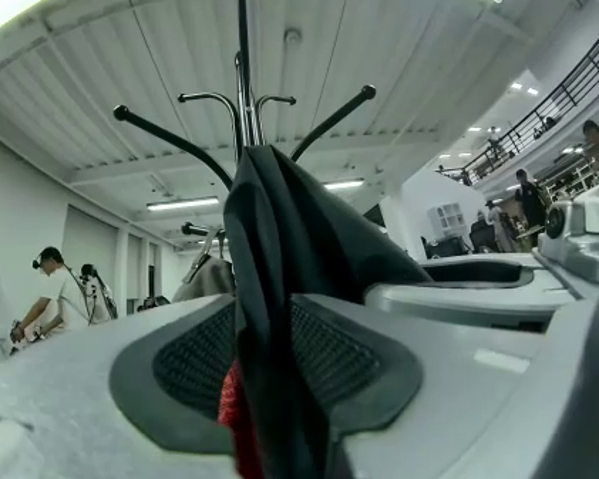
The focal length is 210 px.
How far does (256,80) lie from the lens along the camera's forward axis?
150.7 centimetres

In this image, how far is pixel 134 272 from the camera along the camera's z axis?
12.742 feet

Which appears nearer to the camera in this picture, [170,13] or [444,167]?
[170,13]

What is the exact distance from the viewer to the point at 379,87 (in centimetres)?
188.0

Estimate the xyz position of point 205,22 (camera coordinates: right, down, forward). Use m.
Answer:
(-0.595, -1.437, 0.878)

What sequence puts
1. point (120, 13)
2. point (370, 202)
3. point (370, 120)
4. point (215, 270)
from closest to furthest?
point (215, 270)
point (120, 13)
point (370, 120)
point (370, 202)

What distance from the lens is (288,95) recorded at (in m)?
1.776

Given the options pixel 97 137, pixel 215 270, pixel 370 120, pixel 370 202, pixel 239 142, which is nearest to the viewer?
pixel 215 270

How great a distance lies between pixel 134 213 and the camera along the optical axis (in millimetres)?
3555

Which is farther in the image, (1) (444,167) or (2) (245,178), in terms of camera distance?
(1) (444,167)

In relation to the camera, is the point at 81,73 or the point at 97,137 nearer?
the point at 81,73

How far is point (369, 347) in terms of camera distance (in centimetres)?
6.1

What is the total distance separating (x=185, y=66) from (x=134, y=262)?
14.010ft

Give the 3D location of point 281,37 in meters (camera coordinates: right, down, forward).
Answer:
(-0.089, -1.487, 1.153)

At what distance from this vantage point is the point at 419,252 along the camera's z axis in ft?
14.891

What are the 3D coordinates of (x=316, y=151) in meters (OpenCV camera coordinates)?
(0.241, -1.121, 2.605)

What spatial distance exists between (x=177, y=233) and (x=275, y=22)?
15.100ft

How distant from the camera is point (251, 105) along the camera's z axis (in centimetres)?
29.4

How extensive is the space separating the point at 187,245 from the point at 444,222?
21.741ft

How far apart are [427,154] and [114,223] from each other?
6031mm

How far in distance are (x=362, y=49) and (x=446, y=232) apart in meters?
5.139

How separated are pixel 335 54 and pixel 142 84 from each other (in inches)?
66.86

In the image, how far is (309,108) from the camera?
201.8 cm
